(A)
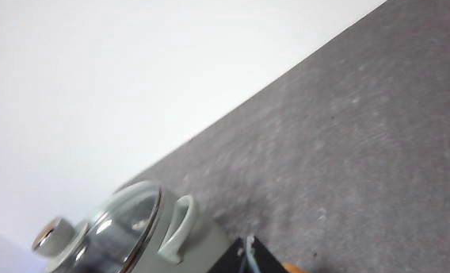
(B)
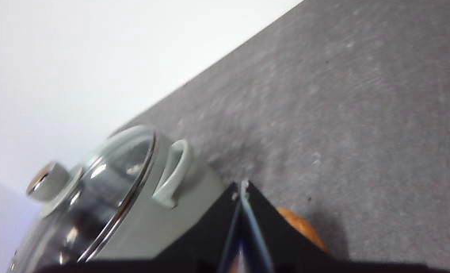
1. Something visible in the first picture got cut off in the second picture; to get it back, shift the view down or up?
up
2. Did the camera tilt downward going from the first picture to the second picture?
yes
